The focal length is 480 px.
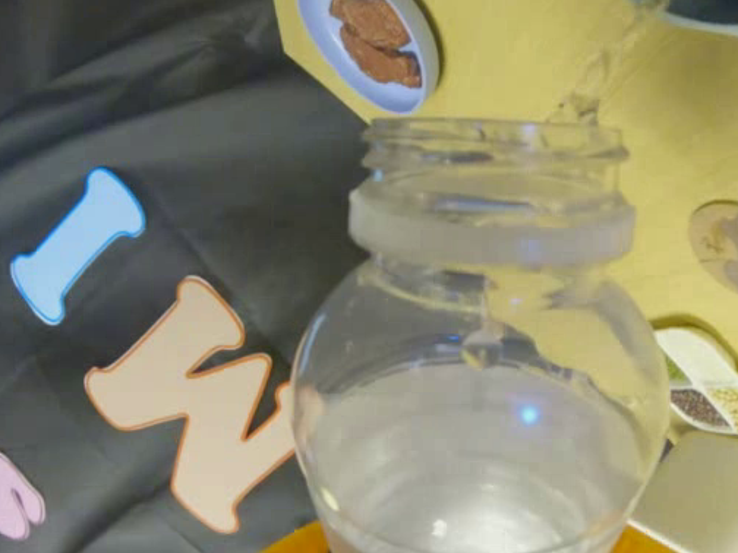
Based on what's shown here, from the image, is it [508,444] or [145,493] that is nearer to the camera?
[508,444]

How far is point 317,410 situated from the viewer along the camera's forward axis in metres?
0.076

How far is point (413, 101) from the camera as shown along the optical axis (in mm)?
427

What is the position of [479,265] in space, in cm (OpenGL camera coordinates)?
(1.5, 0.2, -6.3)

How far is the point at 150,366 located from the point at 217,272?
0.200 meters

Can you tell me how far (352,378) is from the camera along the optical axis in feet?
0.238

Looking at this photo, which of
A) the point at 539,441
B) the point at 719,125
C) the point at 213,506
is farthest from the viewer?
the point at 213,506

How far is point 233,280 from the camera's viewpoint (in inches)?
28.09

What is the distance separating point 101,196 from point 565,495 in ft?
2.788

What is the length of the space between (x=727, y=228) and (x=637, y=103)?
0.342 feet

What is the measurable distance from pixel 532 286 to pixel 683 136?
23.3cm

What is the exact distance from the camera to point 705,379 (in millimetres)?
326

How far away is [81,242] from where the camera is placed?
71.8 cm

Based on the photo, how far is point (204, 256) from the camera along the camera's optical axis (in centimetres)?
71.9

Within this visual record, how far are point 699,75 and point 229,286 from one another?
0.663 m

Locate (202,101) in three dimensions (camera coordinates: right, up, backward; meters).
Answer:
(-0.294, 0.341, -0.734)

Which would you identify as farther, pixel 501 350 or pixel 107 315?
pixel 107 315

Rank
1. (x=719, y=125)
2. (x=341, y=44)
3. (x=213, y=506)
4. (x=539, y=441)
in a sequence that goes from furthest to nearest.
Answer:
(x=213, y=506), (x=341, y=44), (x=719, y=125), (x=539, y=441)

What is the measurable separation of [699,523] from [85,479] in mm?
896

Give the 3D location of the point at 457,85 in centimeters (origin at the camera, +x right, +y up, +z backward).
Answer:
(6.6, 18.7, -37.2)

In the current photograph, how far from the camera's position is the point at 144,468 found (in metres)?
0.663

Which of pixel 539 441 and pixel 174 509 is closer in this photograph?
pixel 539 441

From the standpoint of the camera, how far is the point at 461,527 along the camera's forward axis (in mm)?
63
